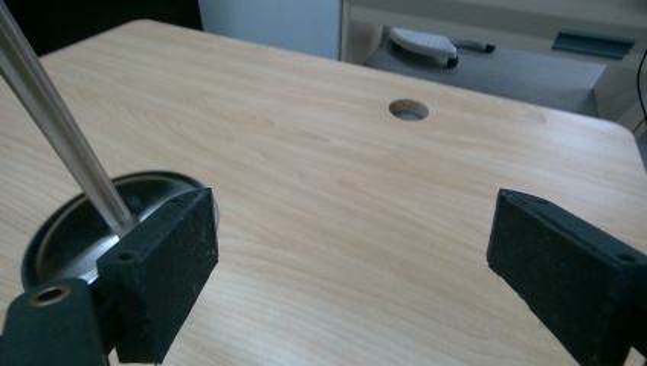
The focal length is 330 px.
Give the depth of point x=363, y=55 relative to the camera.
(a) 175.4 cm (b) 354.9 cm (c) 86.7 cm
-> a
Work out how far point x=176, y=154 is from the camera's viewpoint.
(a) 34.7 cm (b) 66.7 cm (c) 18.0 cm (d) 9.4 cm
-> a
Which one is deeper in the image, point x=507, y=301 or point x=417, y=194?
(a) point x=507, y=301 (b) point x=417, y=194
-> b
Compute the depth of point x=107, y=159 in camera coordinates.
(a) 63.3 cm (b) 34.0 cm
-> b
